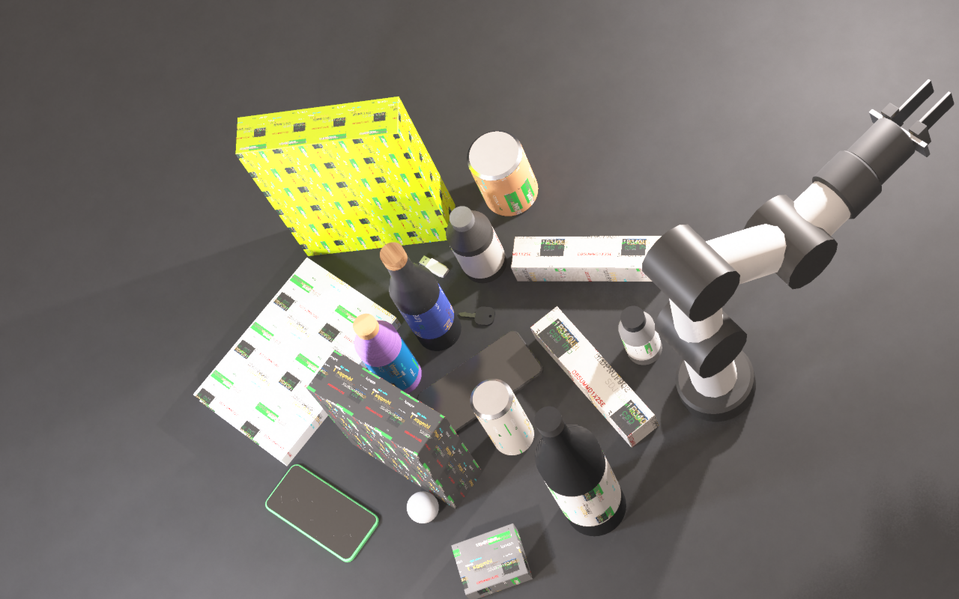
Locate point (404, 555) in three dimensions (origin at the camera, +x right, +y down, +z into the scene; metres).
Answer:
(-0.093, 0.320, 2.313)

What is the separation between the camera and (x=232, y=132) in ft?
8.675

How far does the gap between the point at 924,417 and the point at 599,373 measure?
39.7cm

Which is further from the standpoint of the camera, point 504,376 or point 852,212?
point 504,376

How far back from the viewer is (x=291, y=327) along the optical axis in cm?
246.0

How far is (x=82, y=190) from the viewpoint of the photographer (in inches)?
104.80

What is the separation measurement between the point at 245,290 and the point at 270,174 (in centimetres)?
25.8

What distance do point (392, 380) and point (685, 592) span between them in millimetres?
460

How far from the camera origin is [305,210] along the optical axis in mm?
2409

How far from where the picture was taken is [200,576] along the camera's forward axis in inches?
93.12

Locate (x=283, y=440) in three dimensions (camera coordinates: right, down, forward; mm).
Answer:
(-253, 182, 2392)

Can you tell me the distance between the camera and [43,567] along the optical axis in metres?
2.423

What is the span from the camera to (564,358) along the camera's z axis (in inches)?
91.94

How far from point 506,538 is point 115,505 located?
0.541 metres

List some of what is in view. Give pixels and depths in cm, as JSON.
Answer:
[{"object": "ball", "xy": [422, 507], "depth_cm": 229.3}, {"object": "book", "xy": [288, 360], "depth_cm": 244.0}]

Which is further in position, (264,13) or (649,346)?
(264,13)

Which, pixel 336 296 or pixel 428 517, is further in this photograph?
pixel 336 296

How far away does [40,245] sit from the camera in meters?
2.638
